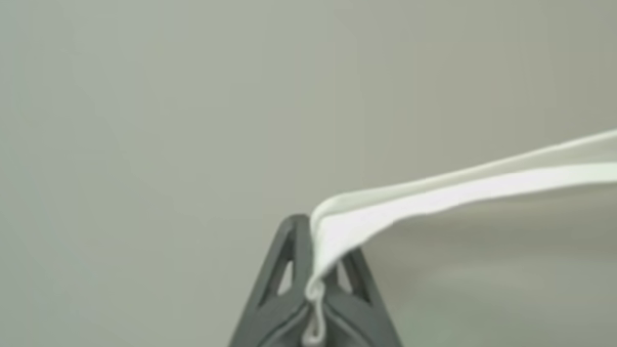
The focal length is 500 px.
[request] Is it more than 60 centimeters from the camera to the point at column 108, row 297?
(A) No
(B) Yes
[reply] (A)
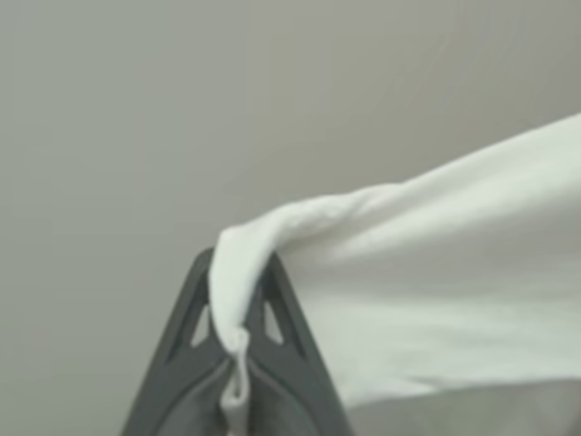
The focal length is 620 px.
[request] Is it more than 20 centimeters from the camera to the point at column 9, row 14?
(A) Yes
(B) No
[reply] (A)
